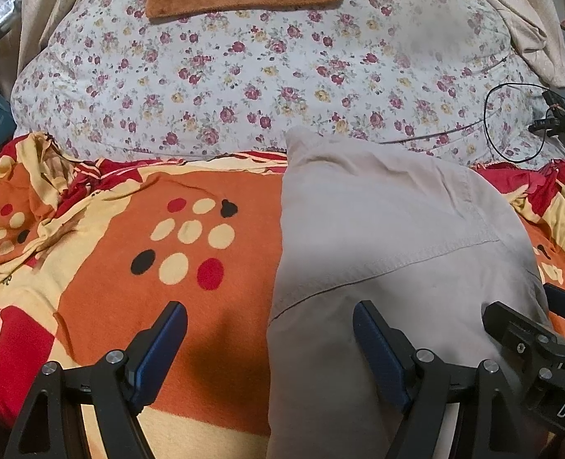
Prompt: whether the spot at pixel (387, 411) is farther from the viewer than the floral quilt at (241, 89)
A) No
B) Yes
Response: A

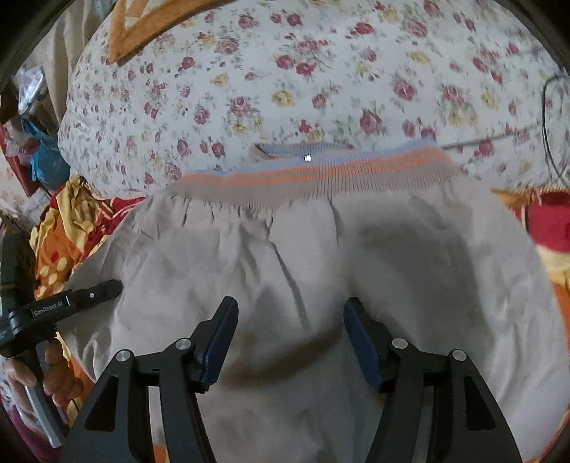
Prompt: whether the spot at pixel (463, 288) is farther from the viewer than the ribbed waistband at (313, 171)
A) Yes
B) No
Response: B

